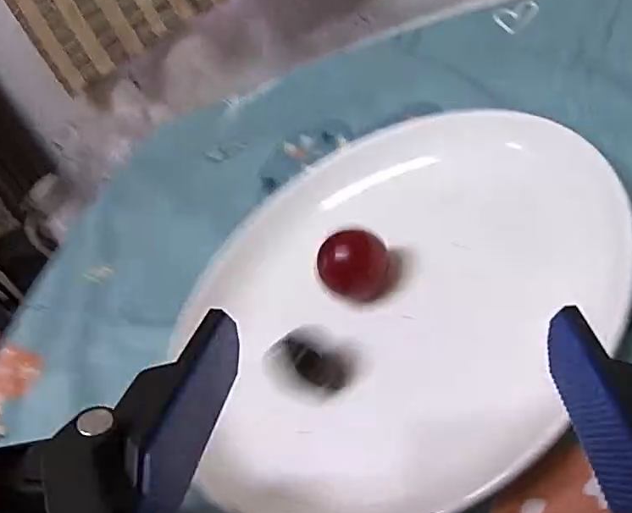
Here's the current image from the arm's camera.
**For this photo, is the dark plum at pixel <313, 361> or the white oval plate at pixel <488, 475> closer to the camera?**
The white oval plate is in front.

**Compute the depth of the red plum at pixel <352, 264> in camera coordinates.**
It's 10.6 in away.

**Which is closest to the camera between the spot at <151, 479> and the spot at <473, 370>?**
Closer: the spot at <151, 479>

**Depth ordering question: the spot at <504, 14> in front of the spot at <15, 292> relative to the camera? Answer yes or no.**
yes

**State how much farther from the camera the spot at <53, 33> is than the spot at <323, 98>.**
26.0 in farther.

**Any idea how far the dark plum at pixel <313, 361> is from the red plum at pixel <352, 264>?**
Estimated: 2.1 in.

